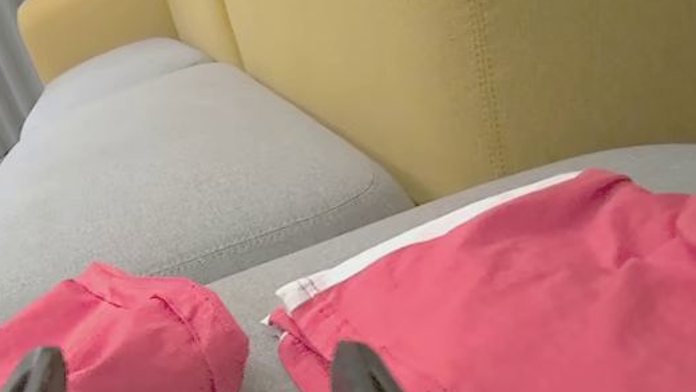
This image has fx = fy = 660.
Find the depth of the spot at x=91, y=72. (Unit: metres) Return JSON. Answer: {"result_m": 2.070}
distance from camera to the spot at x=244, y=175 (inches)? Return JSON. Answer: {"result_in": 26.3}
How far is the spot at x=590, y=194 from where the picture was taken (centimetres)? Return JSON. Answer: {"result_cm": 32.6}
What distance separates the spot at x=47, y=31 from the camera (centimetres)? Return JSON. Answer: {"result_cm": 260.2}
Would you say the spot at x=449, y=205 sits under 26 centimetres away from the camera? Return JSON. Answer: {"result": false}
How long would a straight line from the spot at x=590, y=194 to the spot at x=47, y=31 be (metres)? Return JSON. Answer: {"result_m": 2.707}
